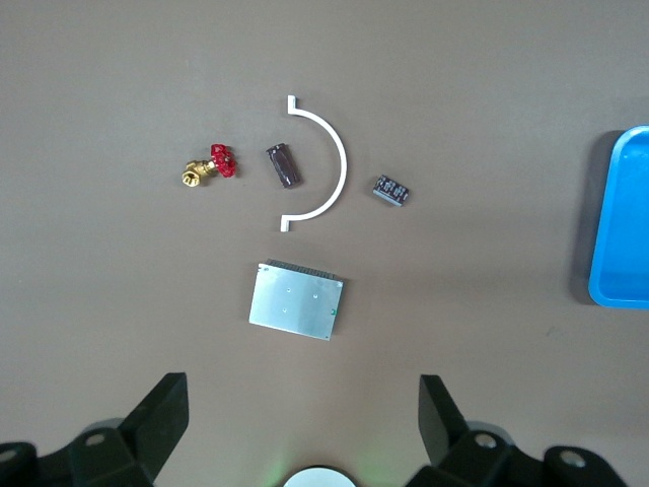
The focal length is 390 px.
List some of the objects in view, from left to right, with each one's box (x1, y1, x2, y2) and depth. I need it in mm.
brass valve: [183, 160, 219, 188], 578 mm
silver metal box: [249, 260, 343, 340], 605 mm
white curved handle: [281, 95, 347, 232], 568 mm
blue plastic tray: [589, 126, 649, 309], 607 mm

